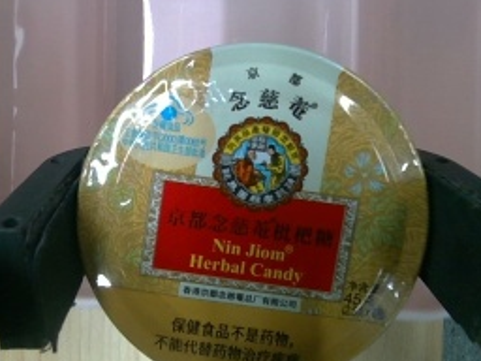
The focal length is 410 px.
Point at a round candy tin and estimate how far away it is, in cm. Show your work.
Pixel: (252, 217)
Endpoints: (79, 207), (425, 207)
Span in pixels = 425 - 79 = 346 px
Actual span ≈ 6.1 cm
Distance from the camera = focal length · actual span / span in pixels = 410 · 6.1 / 346 = 7.2 cm
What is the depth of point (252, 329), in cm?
7.1
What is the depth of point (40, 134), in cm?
23.0
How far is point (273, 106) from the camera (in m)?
0.07
